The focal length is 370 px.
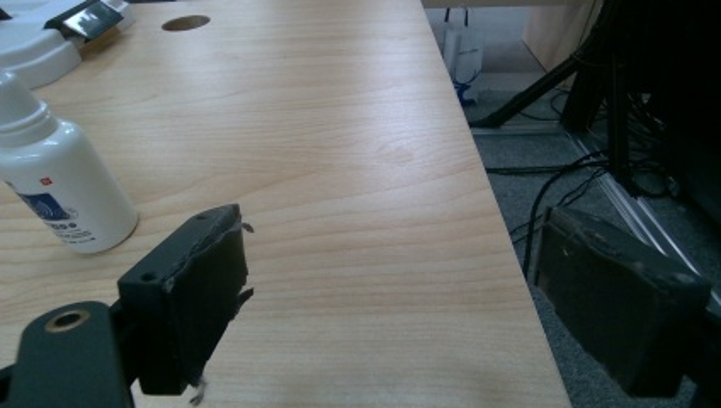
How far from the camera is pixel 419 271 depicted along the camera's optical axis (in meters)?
0.145

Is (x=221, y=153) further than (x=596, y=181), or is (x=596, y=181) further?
(x=596, y=181)

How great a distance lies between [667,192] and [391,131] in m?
1.098

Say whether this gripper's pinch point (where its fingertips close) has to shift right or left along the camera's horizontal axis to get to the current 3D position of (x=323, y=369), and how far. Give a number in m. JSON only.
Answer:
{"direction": "left", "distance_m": 0.020}

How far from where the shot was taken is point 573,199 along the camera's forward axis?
0.989 m

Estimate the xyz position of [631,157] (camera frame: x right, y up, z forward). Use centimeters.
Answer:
(78.6, 13.4, 106.1)

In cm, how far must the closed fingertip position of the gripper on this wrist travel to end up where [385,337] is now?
4.1

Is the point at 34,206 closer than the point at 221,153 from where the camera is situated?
Yes

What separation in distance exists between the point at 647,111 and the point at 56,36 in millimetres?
1333

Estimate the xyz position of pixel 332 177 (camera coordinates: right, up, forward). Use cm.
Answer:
(-1.4, 1.3, 18.9)

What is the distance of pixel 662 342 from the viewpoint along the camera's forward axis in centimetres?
6.0

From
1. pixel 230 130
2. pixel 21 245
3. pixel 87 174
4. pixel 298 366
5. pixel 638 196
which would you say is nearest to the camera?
pixel 298 366

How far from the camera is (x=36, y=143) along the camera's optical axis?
0.424ft

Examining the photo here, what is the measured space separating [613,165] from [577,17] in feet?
2.244

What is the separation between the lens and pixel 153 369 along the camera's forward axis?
66mm

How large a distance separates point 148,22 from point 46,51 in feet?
0.411

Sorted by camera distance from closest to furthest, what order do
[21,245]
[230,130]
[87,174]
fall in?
[87,174] < [21,245] < [230,130]

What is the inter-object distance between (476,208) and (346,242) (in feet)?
0.203

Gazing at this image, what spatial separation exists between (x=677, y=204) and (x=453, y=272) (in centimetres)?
112.2

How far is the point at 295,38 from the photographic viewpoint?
34.0cm

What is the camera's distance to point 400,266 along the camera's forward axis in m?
0.147

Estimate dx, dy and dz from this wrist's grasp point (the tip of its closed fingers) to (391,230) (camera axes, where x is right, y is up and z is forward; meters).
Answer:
(0.005, -0.005, 0.049)

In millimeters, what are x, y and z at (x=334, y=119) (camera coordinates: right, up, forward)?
(-16, 52, 230)

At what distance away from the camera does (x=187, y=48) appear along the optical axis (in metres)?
0.334

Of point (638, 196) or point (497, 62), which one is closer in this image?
point (638, 196)

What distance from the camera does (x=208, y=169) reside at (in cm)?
20.0

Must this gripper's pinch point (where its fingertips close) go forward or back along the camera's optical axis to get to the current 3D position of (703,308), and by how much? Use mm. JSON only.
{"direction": "back", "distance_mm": 54}
